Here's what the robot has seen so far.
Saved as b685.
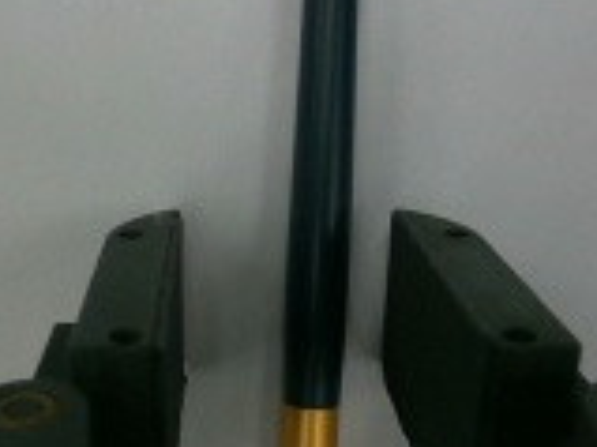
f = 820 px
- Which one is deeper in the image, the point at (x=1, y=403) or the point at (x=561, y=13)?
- the point at (x=561, y=13)
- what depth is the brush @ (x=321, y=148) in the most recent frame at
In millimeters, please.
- The brush @ (x=321, y=148) in the most recent frame sits about 106 millimeters away.
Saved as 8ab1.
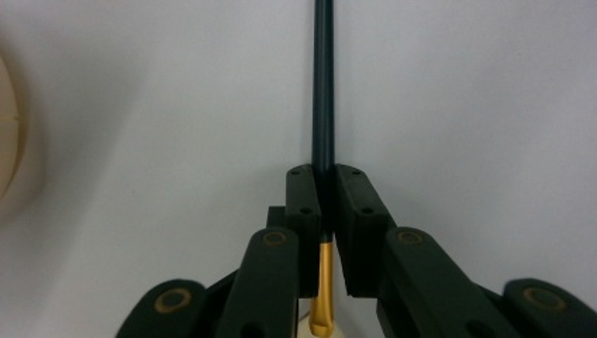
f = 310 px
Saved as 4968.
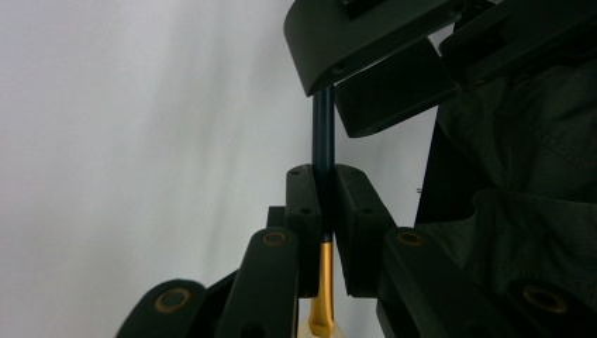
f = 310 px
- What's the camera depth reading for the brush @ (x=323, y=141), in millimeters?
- 90 millimeters, roughly.
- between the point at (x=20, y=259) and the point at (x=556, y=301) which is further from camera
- The point at (x=20, y=259) sits farther back.
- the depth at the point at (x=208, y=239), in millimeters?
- That's 173 millimeters.
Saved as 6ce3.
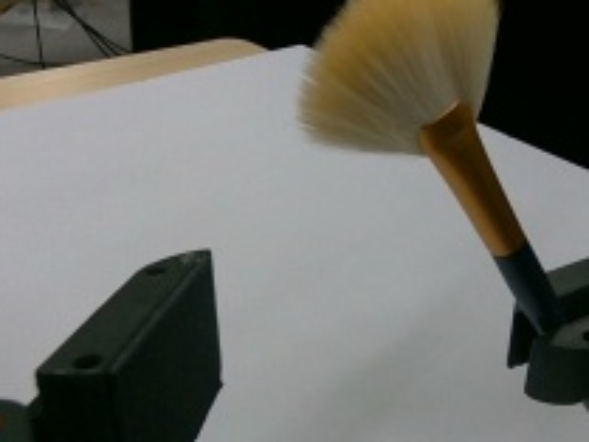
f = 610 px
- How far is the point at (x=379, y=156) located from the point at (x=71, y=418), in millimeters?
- roughly 412 millimeters
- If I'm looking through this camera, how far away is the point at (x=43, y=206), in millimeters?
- Maybe 362 millimeters.
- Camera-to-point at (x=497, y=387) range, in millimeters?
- Roughly 281 millimeters.
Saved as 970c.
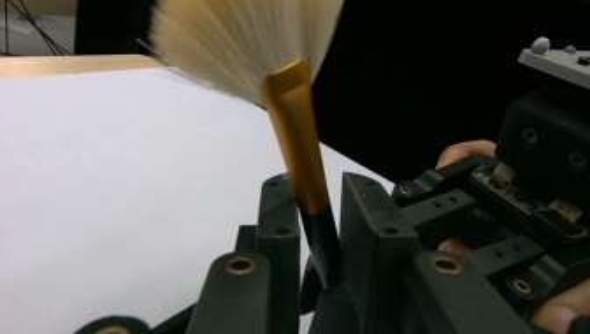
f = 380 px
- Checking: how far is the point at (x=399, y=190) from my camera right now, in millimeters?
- Estimated at 164 millimeters.
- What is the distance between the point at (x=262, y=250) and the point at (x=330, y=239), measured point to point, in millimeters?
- Best guess: 34 millimeters.
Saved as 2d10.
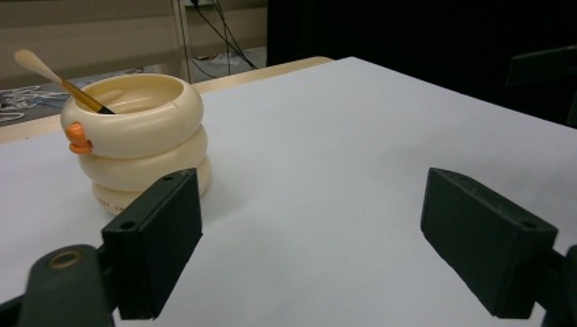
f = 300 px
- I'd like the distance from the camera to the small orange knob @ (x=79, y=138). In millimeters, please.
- Somewhere near 198 millimeters.
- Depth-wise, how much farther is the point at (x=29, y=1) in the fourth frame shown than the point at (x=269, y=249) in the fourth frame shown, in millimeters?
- The point at (x=29, y=1) in the fourth frame shown sits 1273 millimeters further back.
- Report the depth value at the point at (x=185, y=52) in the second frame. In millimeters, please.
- Roughly 103 millimeters from the viewpoint.
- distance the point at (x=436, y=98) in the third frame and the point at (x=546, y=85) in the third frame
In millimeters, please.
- I'd say 243 millimeters.
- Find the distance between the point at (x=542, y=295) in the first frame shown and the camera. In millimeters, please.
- That's 114 millimeters.
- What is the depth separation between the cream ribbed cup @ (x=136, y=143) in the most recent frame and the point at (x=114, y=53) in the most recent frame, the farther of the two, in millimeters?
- Depth difference is 1212 millimeters.
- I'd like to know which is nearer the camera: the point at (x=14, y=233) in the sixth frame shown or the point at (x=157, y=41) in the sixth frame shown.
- The nearer one is the point at (x=14, y=233) in the sixth frame shown.
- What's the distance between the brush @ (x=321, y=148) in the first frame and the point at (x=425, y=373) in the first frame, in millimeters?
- I'd say 36 millimeters.
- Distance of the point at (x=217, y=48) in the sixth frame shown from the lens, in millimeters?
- Roughly 1673 millimeters.
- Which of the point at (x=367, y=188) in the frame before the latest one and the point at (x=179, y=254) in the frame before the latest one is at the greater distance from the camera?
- The point at (x=179, y=254) in the frame before the latest one, by depth.
